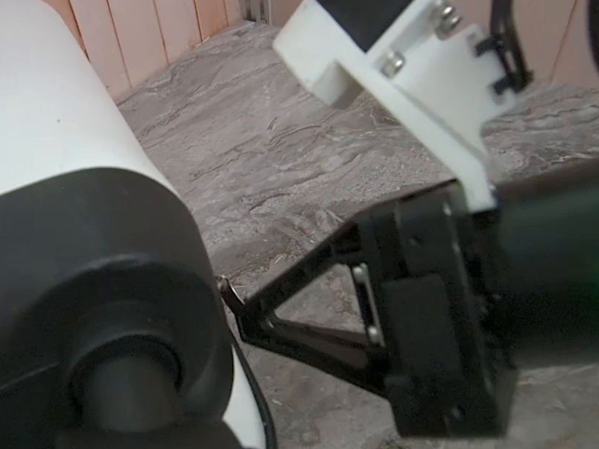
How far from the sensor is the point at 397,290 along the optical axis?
15.8cm

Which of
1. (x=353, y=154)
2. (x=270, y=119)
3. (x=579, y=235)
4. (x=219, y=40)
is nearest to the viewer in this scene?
(x=579, y=235)

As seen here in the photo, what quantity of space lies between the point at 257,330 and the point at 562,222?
0.378 feet

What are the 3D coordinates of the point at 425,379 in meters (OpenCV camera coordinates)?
(0.035, 0.044, 0.157)

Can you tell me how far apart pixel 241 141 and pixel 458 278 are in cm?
40.5

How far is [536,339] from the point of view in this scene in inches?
6.53

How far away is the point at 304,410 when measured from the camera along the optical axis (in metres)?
0.311

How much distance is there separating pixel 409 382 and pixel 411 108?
0.081 metres

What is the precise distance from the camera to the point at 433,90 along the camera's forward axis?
0.181 meters

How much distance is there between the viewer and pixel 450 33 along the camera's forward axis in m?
0.181

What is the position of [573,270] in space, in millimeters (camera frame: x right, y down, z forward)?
(70, 13, 159)

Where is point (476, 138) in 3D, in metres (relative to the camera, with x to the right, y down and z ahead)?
(0.051, -0.024, 0.182)

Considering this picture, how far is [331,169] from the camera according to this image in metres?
0.486

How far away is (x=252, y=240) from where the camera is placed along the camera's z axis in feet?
1.383

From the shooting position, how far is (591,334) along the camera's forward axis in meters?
0.160

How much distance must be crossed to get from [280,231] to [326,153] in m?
0.108

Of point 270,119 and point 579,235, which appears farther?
point 270,119

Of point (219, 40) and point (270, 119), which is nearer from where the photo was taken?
point (270, 119)

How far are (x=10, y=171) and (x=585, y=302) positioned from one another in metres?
0.156

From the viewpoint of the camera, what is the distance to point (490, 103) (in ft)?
0.602

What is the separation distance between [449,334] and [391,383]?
0.023 m

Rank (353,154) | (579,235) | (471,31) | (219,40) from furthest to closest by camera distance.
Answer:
(219,40) → (353,154) → (471,31) → (579,235)
